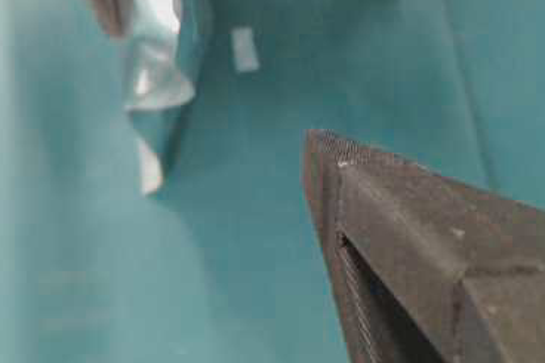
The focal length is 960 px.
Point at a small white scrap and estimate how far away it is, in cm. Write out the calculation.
Location: (243, 45)
Edges: (242, 28), (248, 72)
Size in the image = sqrt((248 - 242)^2 + (72 - 28)^2) = 44 px
Physical size ≈ 1.9 cm
Depth = focal length * physical size / size in the image = 960 * 1.9 / 44 = 41.5 cm
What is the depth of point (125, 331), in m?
0.365
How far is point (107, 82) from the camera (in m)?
0.394
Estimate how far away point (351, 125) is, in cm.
38.9
